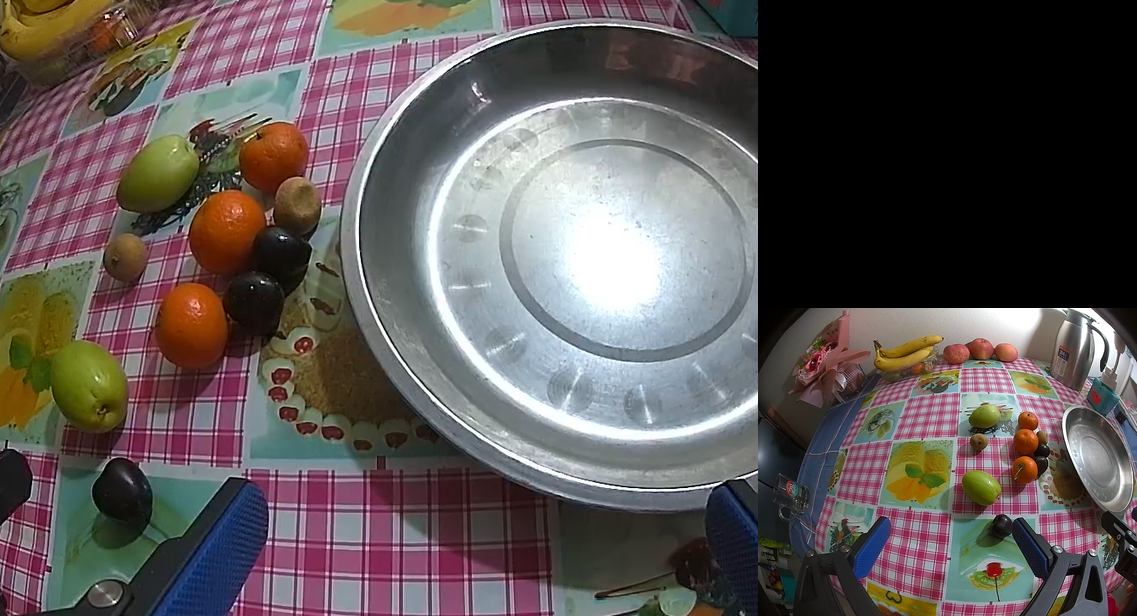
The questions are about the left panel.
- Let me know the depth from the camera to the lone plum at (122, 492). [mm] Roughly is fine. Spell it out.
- one hundred ninety-seven millimetres
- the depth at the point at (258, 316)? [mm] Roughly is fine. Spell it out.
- two hundred twenty-one millimetres
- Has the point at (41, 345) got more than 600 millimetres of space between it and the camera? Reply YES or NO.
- NO
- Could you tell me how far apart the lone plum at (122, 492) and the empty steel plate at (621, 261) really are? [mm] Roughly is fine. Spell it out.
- two hundred thirty-eight millimetres
